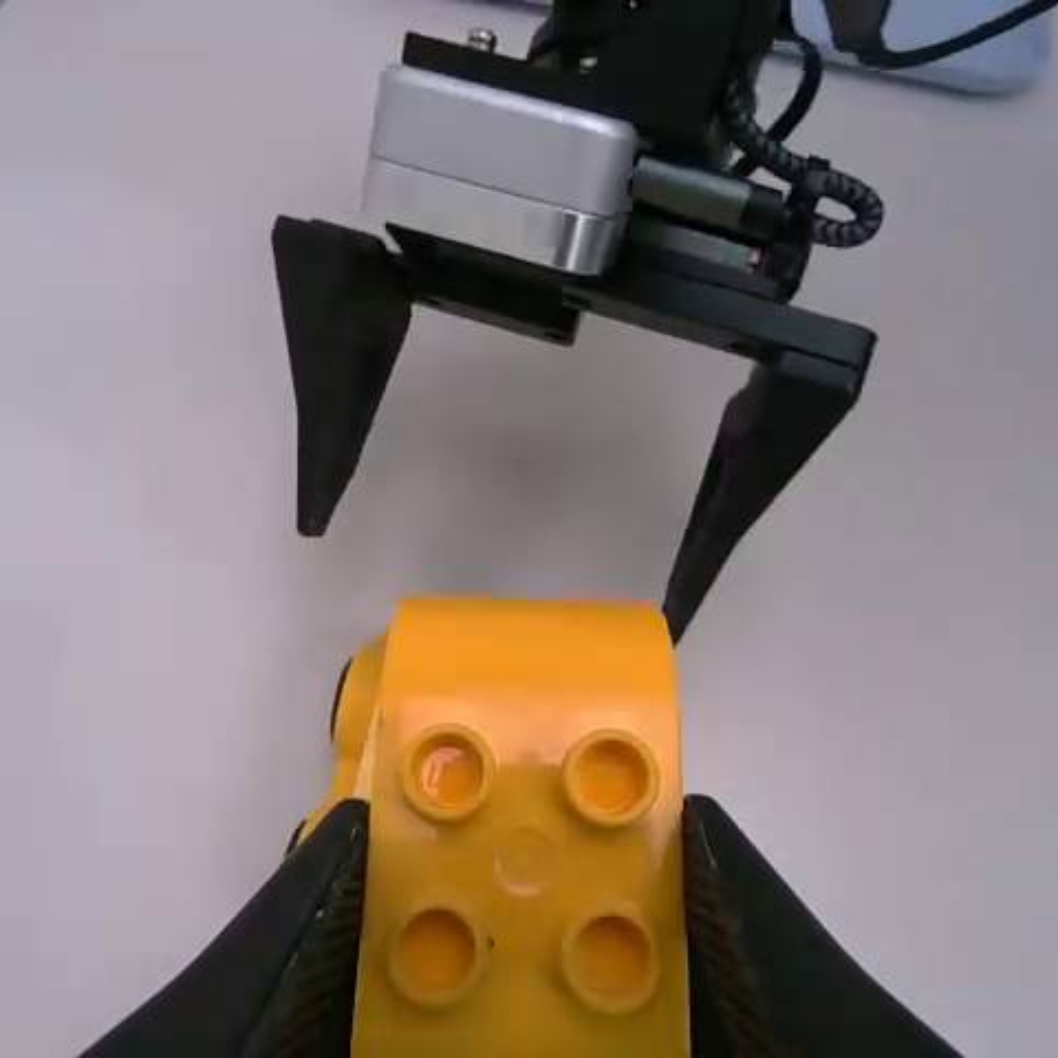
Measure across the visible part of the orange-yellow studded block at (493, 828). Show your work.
Real size ≈ 3.1 cm
Endpoints: (373, 828), (677, 828)
Size in the image = 677 − 373 = 304 px
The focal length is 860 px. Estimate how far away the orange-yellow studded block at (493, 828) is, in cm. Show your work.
Distance from the camera = focal length × real size / size in the image = 860 × 3.1 / 304 = 8.8 cm
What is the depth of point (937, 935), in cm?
24.3
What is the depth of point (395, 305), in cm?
23.1
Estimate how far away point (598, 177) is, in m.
0.133
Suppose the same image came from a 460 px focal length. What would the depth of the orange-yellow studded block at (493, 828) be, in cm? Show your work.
Distance from the camera = focal length × real size / size in the image = 460 × 3.1 / 304 = 4.7 cm
